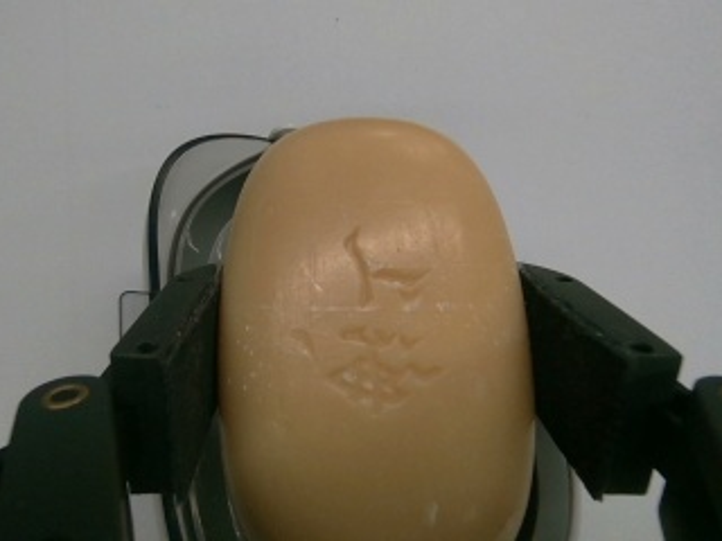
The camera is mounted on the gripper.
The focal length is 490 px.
Of the two, the tan oval soap bar at <375, 339> and the grey dish at <188, 213>, which is closest to the camera? The tan oval soap bar
Please tell me the depth of the spot at pixel <199, 131> as seen from the camera. Report lengths in inches. ~7.8 in
Estimate how far from the lens the spot at pixel <558, 107> is. Report lengths in inches. ~8.8 in
Find the depth of the spot at pixel <718, 167>. Report lengths in inches. ~8.5 in
Any idea how far the spot at pixel <605, 258> is from the tan oval soap bar at <375, 339> (inches)? ~5.6 in
How distant is the grey dish at <188, 213> from the spot at pixel <558, 107> (inches)? ~6.8 in
Tell me: the spot at pixel <605, 258> or the spot at pixel <420, 361>, which is nearer the camera? The spot at pixel <420, 361>
